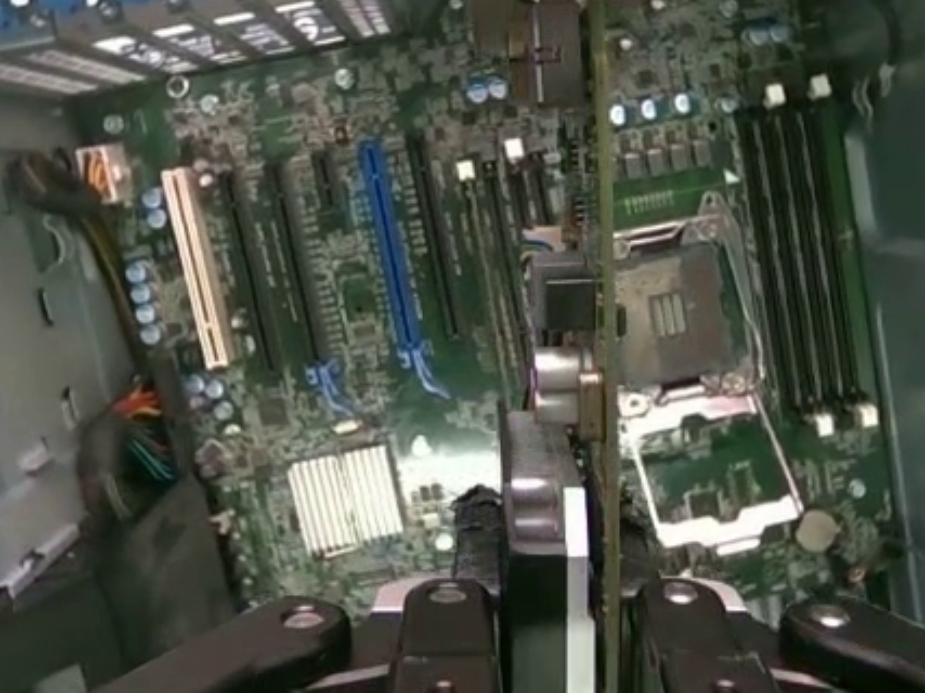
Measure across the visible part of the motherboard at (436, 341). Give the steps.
Actual span ≈ 30.5 cm
Edge pixels: (191, 408), (853, 228)
Apparent span = √((853 - 191)² + (408 - 228)²) = 686 px
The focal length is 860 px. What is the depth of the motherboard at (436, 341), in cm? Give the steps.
Distance = focal length · actual span / apparent span = 860 · 30.5 / 686 = 38.2 cm
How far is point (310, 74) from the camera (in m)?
0.366
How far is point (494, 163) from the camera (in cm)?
36.4
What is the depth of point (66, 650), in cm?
25.7
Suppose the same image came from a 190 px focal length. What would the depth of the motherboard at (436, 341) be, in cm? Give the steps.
Distance = focal length · actual span / apparent span = 190 · 30.5 / 686 = 8.4 cm
